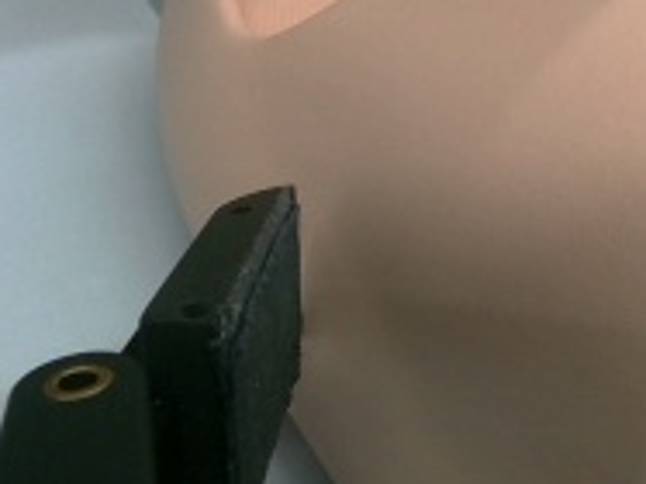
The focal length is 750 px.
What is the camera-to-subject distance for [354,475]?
9.7 centimetres

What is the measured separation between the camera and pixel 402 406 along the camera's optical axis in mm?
86

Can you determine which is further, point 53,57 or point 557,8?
point 53,57

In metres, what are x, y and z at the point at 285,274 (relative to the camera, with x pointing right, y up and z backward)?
(-0.004, -0.004, -0.087)

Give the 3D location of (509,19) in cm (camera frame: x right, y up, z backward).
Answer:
(2.2, 2.6, -8.5)

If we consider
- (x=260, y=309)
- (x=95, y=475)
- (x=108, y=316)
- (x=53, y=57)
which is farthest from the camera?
(x=53, y=57)

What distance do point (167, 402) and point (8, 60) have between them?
135mm

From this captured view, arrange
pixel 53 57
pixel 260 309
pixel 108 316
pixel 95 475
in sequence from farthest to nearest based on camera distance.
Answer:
pixel 53 57, pixel 108 316, pixel 260 309, pixel 95 475

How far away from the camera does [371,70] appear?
9.3 cm

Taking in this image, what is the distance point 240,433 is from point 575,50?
5.1cm

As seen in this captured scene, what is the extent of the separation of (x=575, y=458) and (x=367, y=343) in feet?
0.09

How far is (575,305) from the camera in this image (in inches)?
2.66

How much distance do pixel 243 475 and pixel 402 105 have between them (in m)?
0.04

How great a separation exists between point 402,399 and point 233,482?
0.077 ft

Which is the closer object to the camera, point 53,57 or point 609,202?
point 609,202

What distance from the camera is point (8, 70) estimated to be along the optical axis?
0.577 feet

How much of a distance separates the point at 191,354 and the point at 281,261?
0.02 m

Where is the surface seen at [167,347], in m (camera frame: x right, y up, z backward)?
(-0.013, -0.009, -0.068)

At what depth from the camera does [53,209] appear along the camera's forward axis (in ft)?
0.51

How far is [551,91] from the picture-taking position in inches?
2.97

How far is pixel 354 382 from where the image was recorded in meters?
0.09

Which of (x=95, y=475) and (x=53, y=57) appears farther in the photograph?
(x=53, y=57)

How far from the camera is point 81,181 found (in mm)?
160
